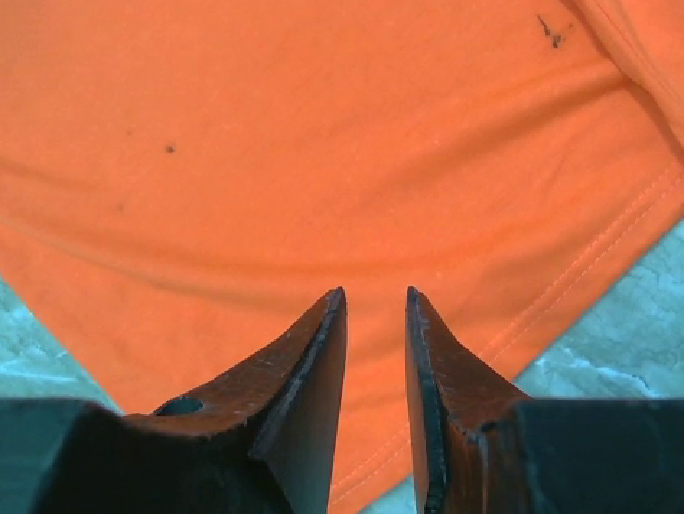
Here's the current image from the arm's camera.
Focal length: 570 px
The z-distance from the camera to the point at column 276, row 171 is 26.0 cm.
The point at column 371, row 32 appears at a camera distance of 24.5 cm.
The point at column 194, row 367 appears at a camera distance of 27.5 cm.
The camera's distance to the point at column 12, row 5 comes out to 28.2 cm.
Looking through the camera, the point at column 221, row 15 is about 26.0 cm away.
The real-world distance between the point at column 276, row 171 and the point at column 240, row 25 is approximately 6.8 cm.
From where the picture was taken, the point at column 393, row 373 is about 25.5 cm away.
The depth of the point at column 240, row 25 is 25.8 cm.
